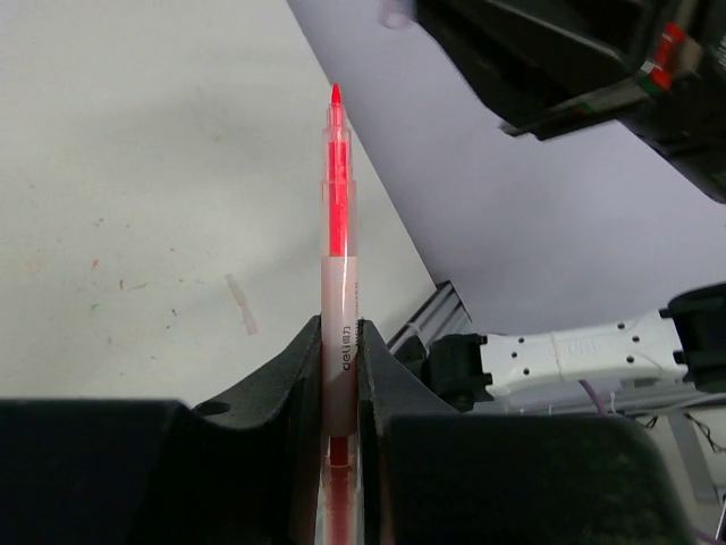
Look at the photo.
Query: Tell me: the point at <559, 316> or the red pen seen at <337, 193>, which is nearer the camera?
Result: Pretty sure it's the red pen seen at <337, 193>.
Query: How much distance separates the camera from the point at <644, 196> in millimeters?
Result: Roughly 629 millimeters.
Query: Tell me how far into the scene the point at <621, 83> sits, measured from the camera. I need it in millimeters.
Result: 137 millimeters or so.
